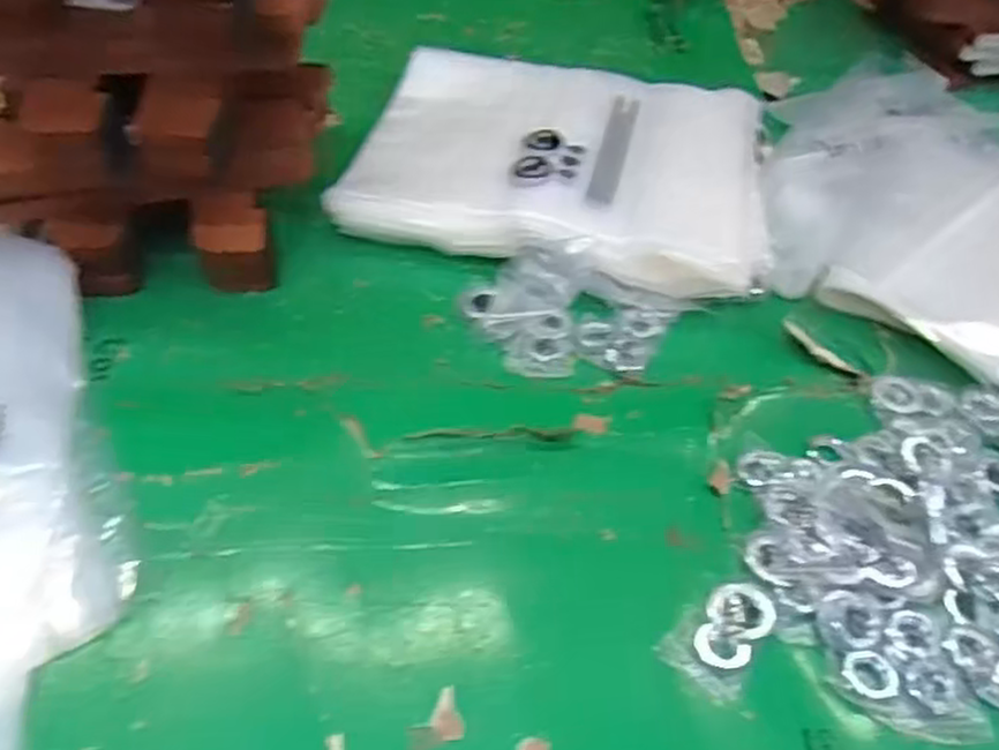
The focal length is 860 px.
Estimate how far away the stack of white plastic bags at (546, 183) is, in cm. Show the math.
Edge pixels: (326, 189), (768, 251)
True size ~ 39.3 cm
Size in the image = sqrt((768 - 326)**2 + (251 - 189)**2) = 446 px
Depth = focal length * true size / size in the image = 860 * 39.3 / 446 = 75.8 cm
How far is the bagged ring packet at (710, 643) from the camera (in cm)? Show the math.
Edge pixels: (765, 592), (688, 682)
True size ~ 6.7 cm
Size in the image = sqrt((765 - 688)**2 + (682 - 592)**2) = 118 px
Depth = focal length * true size / size in the image = 860 * 6.7 / 118 = 48.8 cm
